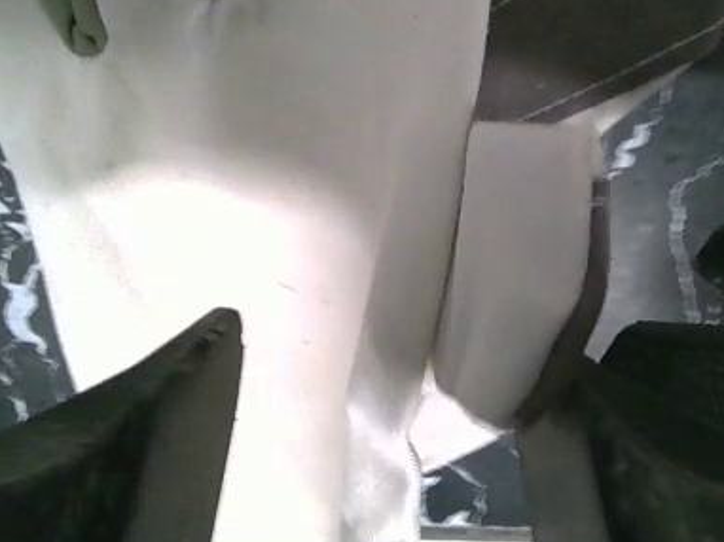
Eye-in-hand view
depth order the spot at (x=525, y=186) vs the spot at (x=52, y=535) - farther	spot at (x=525, y=186)
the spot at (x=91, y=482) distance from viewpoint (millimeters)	75
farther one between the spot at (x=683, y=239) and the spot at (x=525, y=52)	spot at (x=683, y=239)
